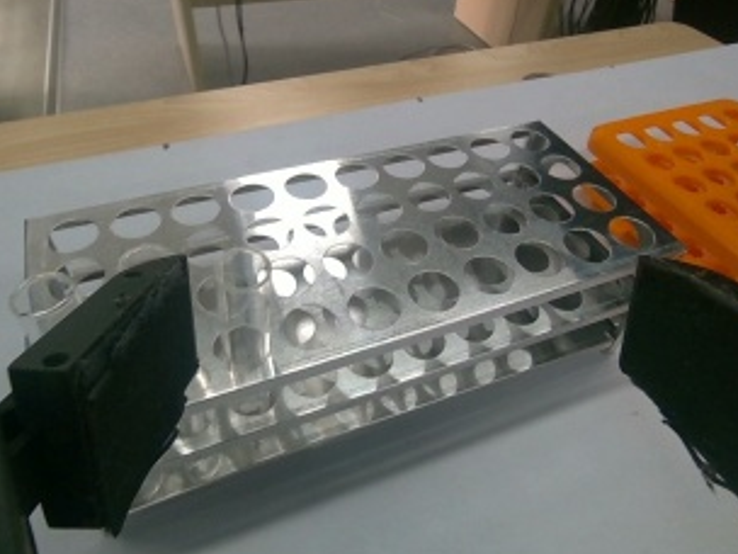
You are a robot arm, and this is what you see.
What distance is there between the surface at 685,321 and the metal rack at 375,275? I need it in meters. Use a full sentence.
The direct distance between the surface at 685,321 and the metal rack at 375,275 works out to 0.118 m.

I wonder if the metal rack at 375,275 is further away from the camera than the surface at 396,47. Write 1 for yes and 0 for no.
0

What's the depth of the surface at 525,436 in this frame? I need it in meters. Use a full sentence.
The estimated depth of the surface at 525,436 from the camera is 0.235 m.

what is distance of the surface at 685,321 to the camera
I need it in meters. Use a full sentence.
The camera is separated from the surface at 685,321 by 0.086 m.

What distance separates the surface at 396,47 from the surface at 120,251? I need it in meters. Use a full sentence.
The vector from the surface at 396,47 to the surface at 120,251 has a length of 2.023 m.

Quick check: how far is the surface at 248,15 from the surface at 10,78? I need it in meters. Use a full sentence.
The real-world distance between the surface at 248,15 and the surface at 10,78 is approximately 0.918 m.

